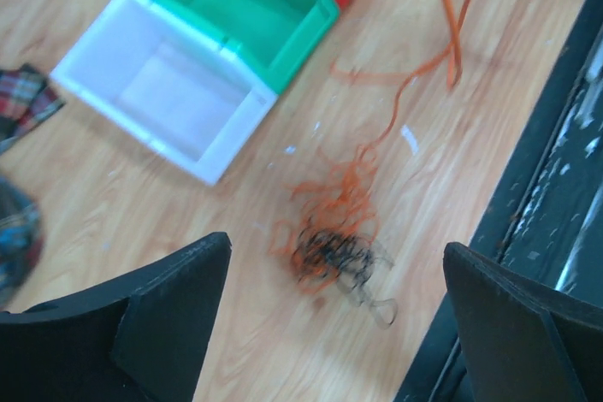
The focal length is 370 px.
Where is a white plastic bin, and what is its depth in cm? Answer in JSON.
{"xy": [174, 89], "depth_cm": 43.2}
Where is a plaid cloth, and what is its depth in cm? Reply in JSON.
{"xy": [14, 102], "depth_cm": 42.2}
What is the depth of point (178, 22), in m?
0.363
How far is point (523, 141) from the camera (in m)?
0.423
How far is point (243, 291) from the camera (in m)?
0.399
